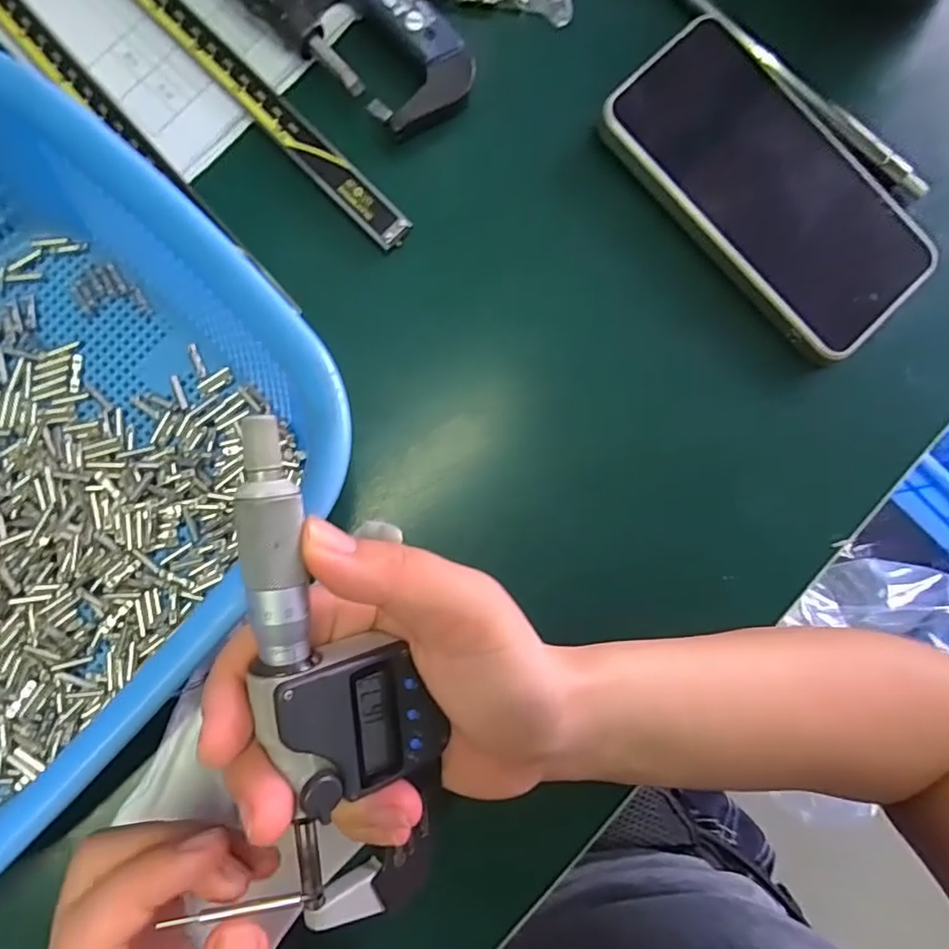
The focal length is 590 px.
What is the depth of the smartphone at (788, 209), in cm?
26.2
